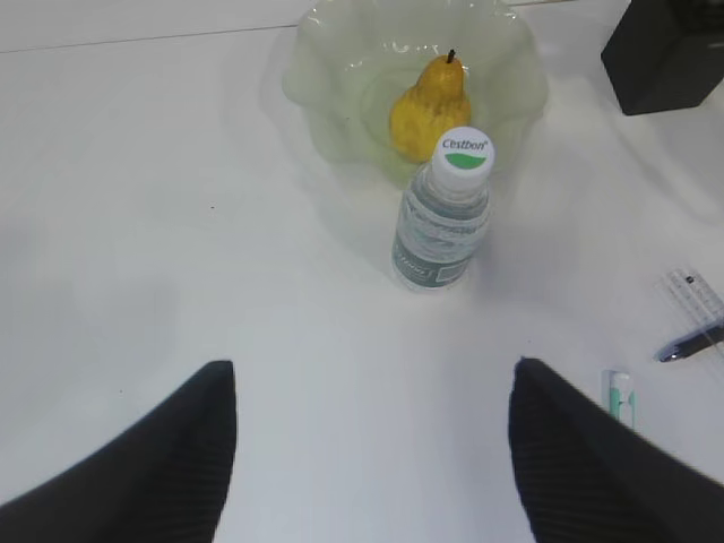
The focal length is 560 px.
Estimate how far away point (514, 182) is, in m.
0.495
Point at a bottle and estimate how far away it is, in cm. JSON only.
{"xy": [446, 200], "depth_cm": 32.4}
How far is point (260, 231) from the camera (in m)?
0.477
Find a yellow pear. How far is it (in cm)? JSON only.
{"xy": [433, 106], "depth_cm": 44.4}
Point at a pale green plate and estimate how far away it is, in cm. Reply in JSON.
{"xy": [360, 50], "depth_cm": 53.2}
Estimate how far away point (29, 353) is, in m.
0.436
